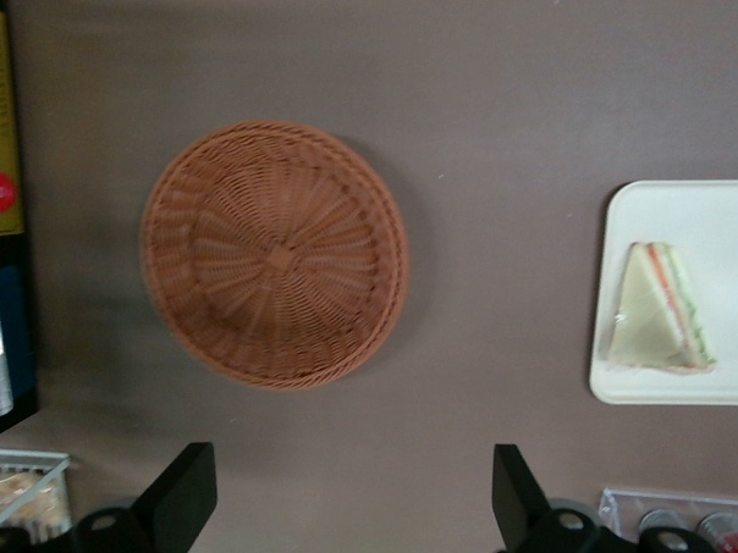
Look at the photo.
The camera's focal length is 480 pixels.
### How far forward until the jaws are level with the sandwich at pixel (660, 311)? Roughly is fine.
Approx. 34 centimeters.

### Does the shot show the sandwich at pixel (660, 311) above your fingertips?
Yes.

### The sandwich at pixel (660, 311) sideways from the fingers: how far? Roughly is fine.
Best guess: 30 centimeters to the right.

